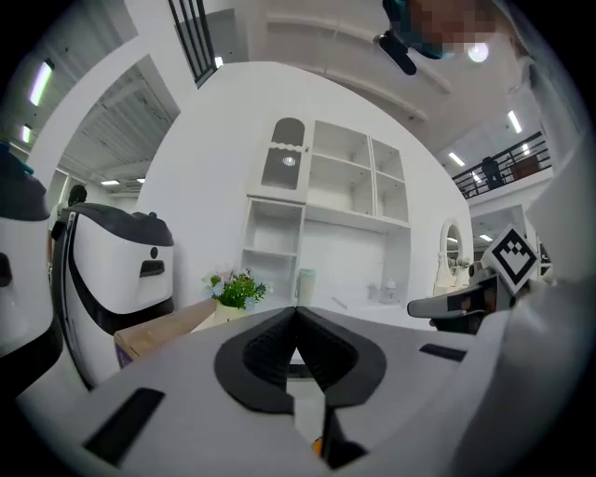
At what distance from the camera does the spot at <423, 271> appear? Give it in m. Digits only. 0.982
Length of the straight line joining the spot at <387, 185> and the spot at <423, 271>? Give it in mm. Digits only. 830
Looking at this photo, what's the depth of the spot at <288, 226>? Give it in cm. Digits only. 90.9
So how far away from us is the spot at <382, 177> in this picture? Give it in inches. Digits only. 31.5
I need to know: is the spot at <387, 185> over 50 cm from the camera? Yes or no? Yes.
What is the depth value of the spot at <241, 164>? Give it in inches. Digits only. 36.3
